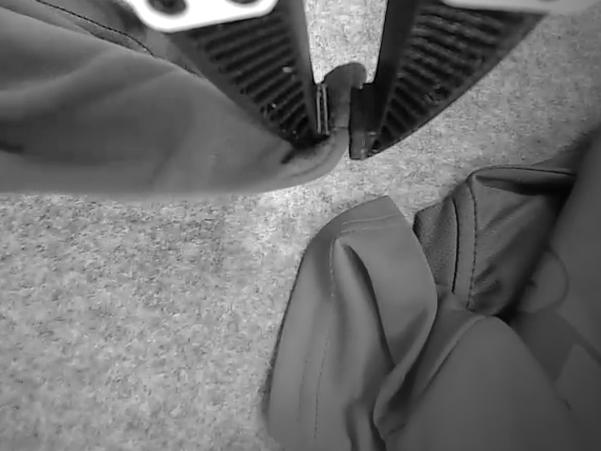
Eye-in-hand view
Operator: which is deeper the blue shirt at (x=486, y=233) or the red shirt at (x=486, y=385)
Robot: The blue shirt.
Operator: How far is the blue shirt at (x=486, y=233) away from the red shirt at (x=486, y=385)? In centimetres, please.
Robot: About 5.8 cm.
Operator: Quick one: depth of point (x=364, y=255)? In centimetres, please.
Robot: About 16.0 cm.
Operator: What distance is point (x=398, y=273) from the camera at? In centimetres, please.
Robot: About 15.9 cm.
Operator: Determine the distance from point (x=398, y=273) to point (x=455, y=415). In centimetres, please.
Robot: About 4.6 cm.
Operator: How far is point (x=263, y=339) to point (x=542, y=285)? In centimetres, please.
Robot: About 9.8 cm.
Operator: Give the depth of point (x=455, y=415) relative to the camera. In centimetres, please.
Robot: About 13.8 cm.
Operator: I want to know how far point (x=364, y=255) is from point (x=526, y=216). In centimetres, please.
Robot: About 6.5 cm.
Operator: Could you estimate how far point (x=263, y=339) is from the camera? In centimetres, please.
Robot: About 17.4 cm.
